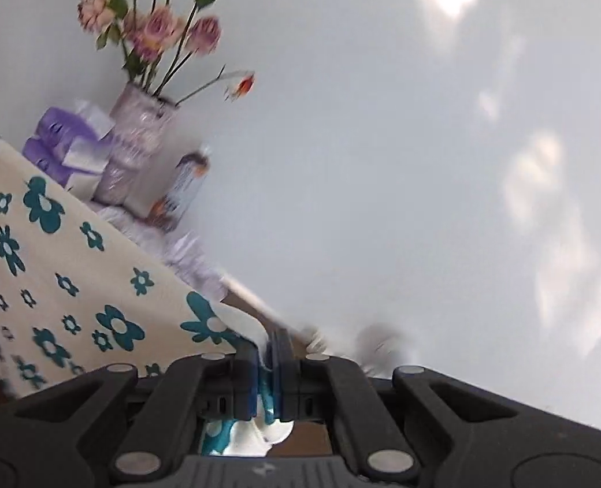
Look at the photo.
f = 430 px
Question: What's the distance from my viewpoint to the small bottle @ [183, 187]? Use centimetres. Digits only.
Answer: 81.1

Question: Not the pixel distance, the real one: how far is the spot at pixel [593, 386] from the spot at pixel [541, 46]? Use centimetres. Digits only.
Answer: 70.0

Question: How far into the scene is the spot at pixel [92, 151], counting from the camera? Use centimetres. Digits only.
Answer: 68.2

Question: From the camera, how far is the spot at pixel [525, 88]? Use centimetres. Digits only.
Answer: 71.1

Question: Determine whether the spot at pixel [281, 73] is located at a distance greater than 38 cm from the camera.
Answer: Yes

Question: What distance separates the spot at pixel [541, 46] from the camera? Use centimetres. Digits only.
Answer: 69.0

